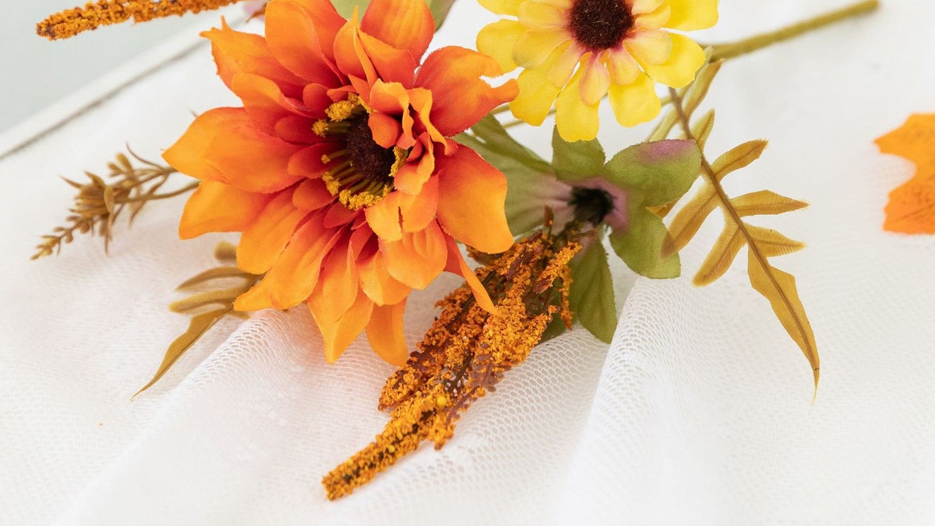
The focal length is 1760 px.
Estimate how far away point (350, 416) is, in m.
0.46
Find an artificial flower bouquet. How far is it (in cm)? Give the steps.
Pixel: (442, 122)
Endpoints: (75, 188), (874, 4)
Apparent size = √((874 − 75)² + (188 − 4)²) = 820 px
Physical size ≈ 20.0 cm
Depth = focal length × physical size / apparent size = 1760 × 20.0 / 820 = 42.9 cm
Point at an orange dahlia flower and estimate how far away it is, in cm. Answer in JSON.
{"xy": [345, 158], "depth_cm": 43.5}
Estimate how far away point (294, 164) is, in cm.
42.8
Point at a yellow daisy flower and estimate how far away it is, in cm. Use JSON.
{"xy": [587, 24], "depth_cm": 43.0}
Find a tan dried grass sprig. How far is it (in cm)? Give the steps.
Pixel: (111, 199)
Endpoints: (32, 256), (170, 167)
Apparent size = √((170 − 32)² + (256 − 167)²) = 164 px
Physical size ≈ 4.6 cm
Depth = focal length × physical size / apparent size = 1760 × 4.6 / 164 = 49.4 cm
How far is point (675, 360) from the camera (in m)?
0.46
